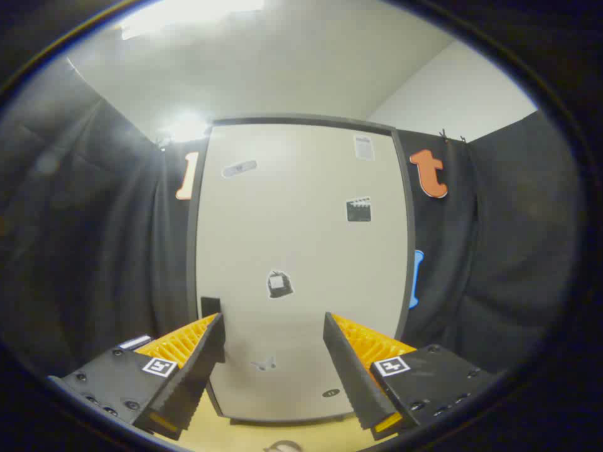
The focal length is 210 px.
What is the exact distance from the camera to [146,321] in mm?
630

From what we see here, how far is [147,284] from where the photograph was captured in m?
0.692

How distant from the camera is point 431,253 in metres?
0.664

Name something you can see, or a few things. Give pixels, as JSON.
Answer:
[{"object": "closed shoe cabinet door", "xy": [301, 251]}]

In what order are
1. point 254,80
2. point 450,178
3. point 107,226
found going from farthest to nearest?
point 254,80, point 450,178, point 107,226

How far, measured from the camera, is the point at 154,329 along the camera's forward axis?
0.657 meters

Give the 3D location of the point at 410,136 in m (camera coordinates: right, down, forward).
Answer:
(0.485, -0.448, 0.729)

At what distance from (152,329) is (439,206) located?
137.4 cm

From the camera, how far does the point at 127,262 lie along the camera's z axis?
2.042 ft

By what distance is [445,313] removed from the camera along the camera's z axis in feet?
2.042

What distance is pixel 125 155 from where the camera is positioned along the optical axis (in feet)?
1.942

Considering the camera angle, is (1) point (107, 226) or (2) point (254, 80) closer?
(1) point (107, 226)

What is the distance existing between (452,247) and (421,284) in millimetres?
209

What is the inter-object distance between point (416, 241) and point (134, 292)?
1167 millimetres

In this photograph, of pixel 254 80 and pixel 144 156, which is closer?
pixel 144 156

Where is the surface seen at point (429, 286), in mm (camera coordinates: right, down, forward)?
(499, 256, 651)

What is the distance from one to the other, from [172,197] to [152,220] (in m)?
0.162

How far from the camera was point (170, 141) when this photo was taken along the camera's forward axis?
92.7 centimetres
